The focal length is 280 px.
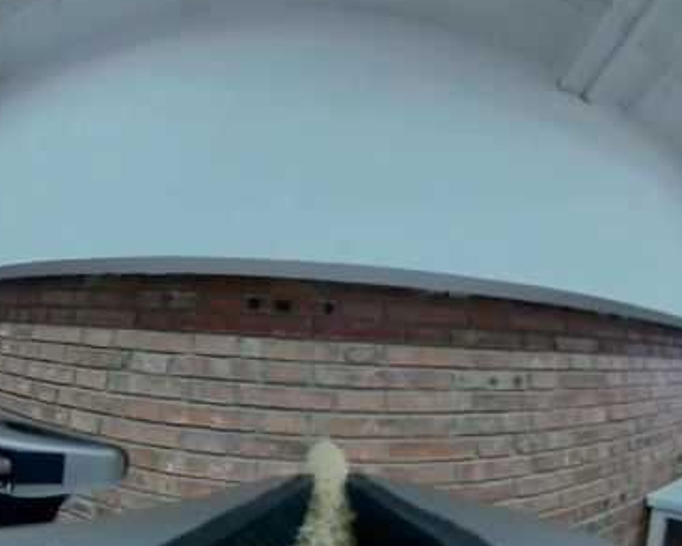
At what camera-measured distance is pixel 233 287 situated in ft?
2.33

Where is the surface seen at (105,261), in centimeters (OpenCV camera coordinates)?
(-58.5, -5.4, 58.8)

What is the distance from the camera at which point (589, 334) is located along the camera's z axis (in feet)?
2.55

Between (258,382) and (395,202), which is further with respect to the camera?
(395,202)

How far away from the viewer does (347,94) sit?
918 millimetres

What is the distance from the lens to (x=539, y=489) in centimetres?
53.8

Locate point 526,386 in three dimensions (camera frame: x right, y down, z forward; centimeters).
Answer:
(53.2, 29.9, 67.2)

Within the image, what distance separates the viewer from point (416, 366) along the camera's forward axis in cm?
66.8

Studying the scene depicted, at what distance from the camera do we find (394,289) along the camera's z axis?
2.483 ft

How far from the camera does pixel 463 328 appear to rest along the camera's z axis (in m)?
0.73

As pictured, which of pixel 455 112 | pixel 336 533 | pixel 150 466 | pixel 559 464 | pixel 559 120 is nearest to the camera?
pixel 336 533

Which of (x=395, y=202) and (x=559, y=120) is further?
(x=559, y=120)

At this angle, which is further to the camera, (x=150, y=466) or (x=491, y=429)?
(x=491, y=429)

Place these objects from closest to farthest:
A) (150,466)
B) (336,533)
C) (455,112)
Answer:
(336,533), (150,466), (455,112)

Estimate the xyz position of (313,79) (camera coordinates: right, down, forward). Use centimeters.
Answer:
(-9.0, -69.8, 94.7)

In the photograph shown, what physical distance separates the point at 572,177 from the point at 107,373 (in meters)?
1.64

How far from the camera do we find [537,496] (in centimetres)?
52.7

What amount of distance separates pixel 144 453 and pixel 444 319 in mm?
846

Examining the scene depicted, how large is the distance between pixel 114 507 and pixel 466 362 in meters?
0.99

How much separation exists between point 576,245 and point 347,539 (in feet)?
3.33

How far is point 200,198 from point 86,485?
676 mm

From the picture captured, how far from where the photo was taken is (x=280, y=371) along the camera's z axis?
0.63 metres

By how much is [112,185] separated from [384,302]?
2.746 feet
